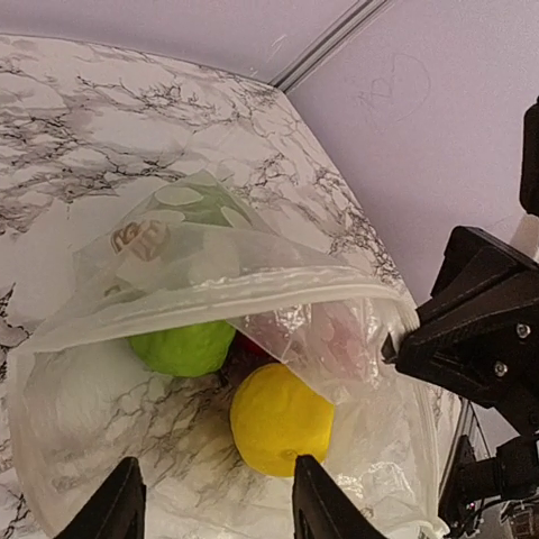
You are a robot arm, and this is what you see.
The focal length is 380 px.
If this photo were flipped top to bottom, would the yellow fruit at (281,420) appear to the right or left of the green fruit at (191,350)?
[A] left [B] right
[B]
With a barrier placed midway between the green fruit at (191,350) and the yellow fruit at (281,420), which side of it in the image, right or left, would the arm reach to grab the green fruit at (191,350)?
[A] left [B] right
[A]
